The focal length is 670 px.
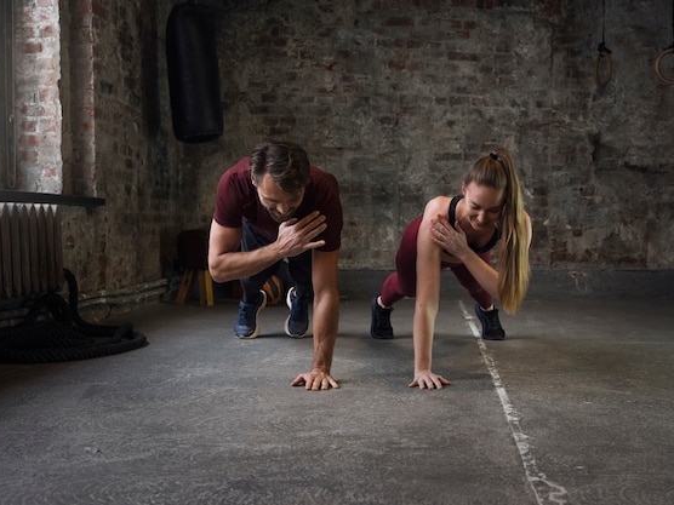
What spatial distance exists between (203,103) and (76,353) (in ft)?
9.79

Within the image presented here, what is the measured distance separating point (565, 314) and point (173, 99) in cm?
369

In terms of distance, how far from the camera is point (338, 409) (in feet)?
8.11

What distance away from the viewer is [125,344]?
3689mm

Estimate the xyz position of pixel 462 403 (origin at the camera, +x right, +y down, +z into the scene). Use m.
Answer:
(0.48, 0.58, 2.55)

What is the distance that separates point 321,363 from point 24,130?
296cm

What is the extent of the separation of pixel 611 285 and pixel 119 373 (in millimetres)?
4969

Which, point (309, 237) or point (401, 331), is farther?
point (401, 331)

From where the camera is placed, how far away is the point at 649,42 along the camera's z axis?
6412 mm

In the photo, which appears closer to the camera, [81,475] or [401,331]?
[81,475]

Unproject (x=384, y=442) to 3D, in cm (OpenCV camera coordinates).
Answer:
(15, 59, 208)

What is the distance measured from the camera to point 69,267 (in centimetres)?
458

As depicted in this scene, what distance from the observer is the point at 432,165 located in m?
6.55

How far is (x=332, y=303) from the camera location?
110 inches

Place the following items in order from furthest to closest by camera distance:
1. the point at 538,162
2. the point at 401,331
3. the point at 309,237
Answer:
1. the point at 538,162
2. the point at 401,331
3. the point at 309,237

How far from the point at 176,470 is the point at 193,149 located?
199 inches

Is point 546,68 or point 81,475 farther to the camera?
point 546,68

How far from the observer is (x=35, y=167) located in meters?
4.59

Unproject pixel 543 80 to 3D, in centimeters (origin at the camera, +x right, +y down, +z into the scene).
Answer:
(200, -166, 649)

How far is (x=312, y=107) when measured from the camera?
652 centimetres

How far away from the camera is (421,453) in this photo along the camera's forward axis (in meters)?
1.97

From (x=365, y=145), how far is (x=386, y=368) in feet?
12.1

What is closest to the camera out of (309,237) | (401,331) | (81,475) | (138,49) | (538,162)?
(81,475)
